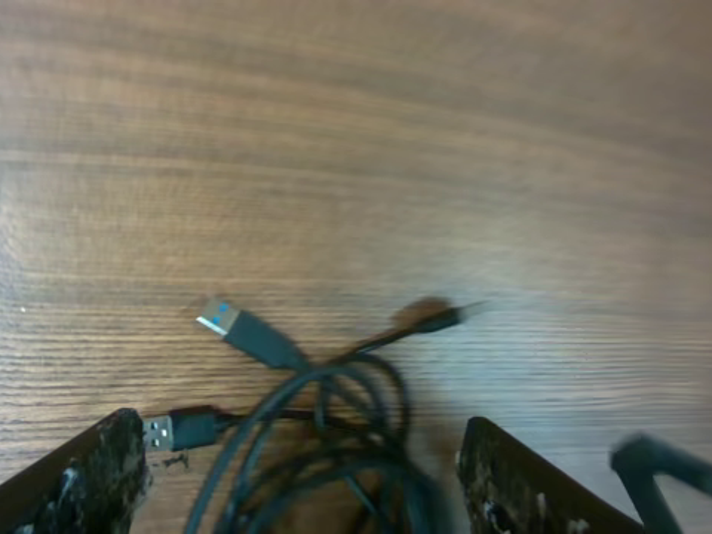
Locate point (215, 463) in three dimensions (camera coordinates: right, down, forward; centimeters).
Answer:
(-5.5, 7.8, 18.5)

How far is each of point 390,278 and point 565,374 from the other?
0.113 metres

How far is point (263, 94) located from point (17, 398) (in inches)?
6.01

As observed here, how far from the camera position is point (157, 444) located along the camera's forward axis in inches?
6.96

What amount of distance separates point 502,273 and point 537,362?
0.162ft

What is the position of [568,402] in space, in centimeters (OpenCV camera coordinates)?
(11.0, 7.1, 26.0)

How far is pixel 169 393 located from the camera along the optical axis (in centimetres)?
18.0

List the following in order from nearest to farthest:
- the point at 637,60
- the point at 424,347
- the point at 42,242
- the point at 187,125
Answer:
the point at 42,242, the point at 187,125, the point at 424,347, the point at 637,60

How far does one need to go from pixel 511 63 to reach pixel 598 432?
7.93 inches

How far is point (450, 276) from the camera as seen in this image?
23.6 centimetres

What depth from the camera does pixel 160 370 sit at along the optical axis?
0.587ft

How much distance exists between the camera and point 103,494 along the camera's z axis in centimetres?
7.4

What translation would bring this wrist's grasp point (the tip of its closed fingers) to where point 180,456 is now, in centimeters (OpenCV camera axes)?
(-5.8, 3.9, 8.5)

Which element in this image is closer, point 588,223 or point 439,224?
point 439,224

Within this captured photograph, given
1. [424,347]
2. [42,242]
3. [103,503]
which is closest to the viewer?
[103,503]

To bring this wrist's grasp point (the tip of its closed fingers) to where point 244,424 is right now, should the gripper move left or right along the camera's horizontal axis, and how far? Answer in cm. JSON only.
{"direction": "left", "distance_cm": 3.5}

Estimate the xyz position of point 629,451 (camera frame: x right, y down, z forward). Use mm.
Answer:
(102, 69, 189)

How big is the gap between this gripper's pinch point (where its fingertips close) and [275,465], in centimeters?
11.2

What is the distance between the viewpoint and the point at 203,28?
19.7cm

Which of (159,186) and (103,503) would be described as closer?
(103,503)

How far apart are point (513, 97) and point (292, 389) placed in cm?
18.9

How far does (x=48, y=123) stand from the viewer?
0.169 meters

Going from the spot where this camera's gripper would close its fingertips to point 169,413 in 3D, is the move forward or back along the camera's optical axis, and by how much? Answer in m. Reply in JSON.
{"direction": "forward", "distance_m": 0.084}

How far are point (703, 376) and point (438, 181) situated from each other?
208mm

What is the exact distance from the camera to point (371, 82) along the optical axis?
22.8 centimetres

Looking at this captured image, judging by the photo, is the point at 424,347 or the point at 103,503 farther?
the point at 424,347

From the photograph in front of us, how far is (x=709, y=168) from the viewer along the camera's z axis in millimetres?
322
